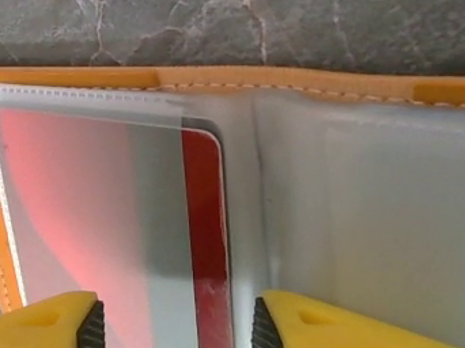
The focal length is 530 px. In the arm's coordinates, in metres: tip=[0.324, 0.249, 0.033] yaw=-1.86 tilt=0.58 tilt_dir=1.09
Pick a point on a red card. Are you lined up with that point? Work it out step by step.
Red card: pixel (93, 214)
Going straight down, the gripper lands at: (194, 296)
Gap right in the image ≈ -0.023 m
Gap up in the image ≈ 0.011 m
Image right, in the arm's axes = (cos(yaw), sin(yaw)) = (cos(-1.86), sin(-1.86)) = (-0.285, -0.958)
Image up, in the arm's axes = (-sin(yaw), cos(yaw)) = (0.958, -0.285)
Move = gap right × image right + gap up × image up = -0.023 × (-0.285, -0.958) + 0.011 × (0.958, -0.285) = (0.017, 0.019) m
Goal = tip + move = (0.324, 0.249) + (0.017, 0.019) = (0.341, 0.268) m
Distance to move = √(0.017² + 0.019²) = 0.025 m
Lined up (within 0.02 m)? 0.025 ≥ 0.02, so no
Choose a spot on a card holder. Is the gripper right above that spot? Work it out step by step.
Card holder: pixel (443, 227)
Going straight down, the gripper lands at: (194, 296)
Gap right in the image ≈ 0.037 m
Gap up in the image ≈ 0.026 m
Image right, in the arm's axes = (cos(yaw), sin(yaw)) = (cos(-1.86), sin(-1.86)) = (-0.285, -0.958)
Image up, in the arm's axes = (-sin(yaw), cos(yaw)) = (0.958, -0.285)
Move = gap right × image right + gap up × image up = 0.037 × (-0.285, -0.958) + 0.026 × (0.958, -0.285) = (0.014, -0.043) m
Goal = tip + move = (0.324, 0.249) + (0.014, -0.043) = (0.338, 0.206) m
Distance to move = √(0.014² + (-0.043)²) = 0.045 m
Lined up (within 0.02 m)? 0.045 ≥ 0.02, so no
